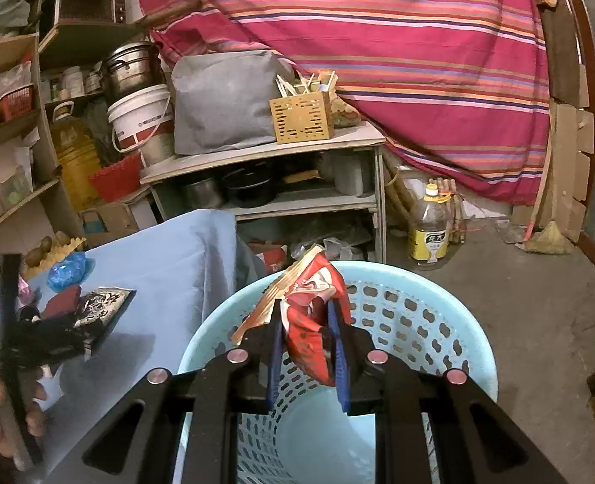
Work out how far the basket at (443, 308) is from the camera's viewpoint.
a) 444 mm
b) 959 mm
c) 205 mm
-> c) 205 mm
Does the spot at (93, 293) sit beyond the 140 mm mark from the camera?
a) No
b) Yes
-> b) Yes
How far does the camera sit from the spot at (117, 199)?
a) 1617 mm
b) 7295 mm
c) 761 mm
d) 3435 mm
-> c) 761 mm
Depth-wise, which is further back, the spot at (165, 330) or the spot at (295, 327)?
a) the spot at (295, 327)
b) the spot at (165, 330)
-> b) the spot at (165, 330)
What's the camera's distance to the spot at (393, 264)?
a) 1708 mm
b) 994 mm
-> b) 994 mm
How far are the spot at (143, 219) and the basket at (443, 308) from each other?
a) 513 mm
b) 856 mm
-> b) 856 mm
